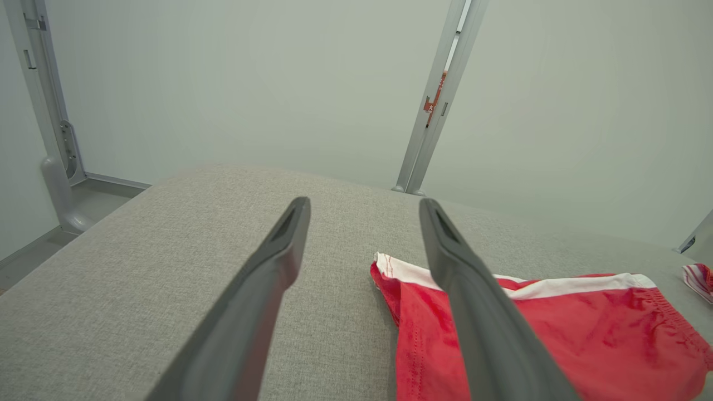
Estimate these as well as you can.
1. depth from camera for the point at [234, 177]
The distance between the lens and the point at [234, 177] is 43.5 centimeters.
2. Distance of the point at [571, 233] from camera < 38 centimeters?
No.
3. What's the difference between how far the point at [388, 89] is and how far the point at [256, 171] is from the camera?
The additional distance from the camera to the point at [388, 89], beyond the point at [256, 171], is 23.8 centimeters.
4. Need depth of the point at [467, 128] from the camera.
In this image, the depth of the point at [467, 128] is roughly 73.5 centimeters.
